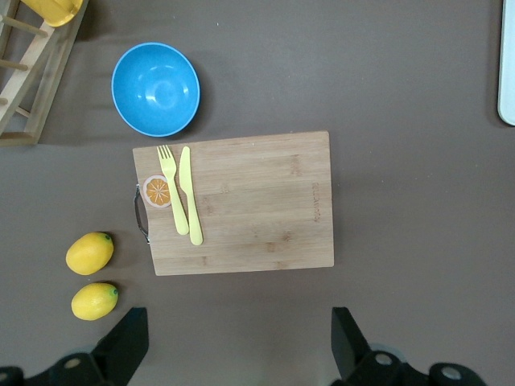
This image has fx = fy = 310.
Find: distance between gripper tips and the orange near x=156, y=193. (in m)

The gap is 0.419 meters.

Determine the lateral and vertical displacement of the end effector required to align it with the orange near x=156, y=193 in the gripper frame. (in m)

It's 0.171 meters left and 0.034 meters up in the gripper's frame.

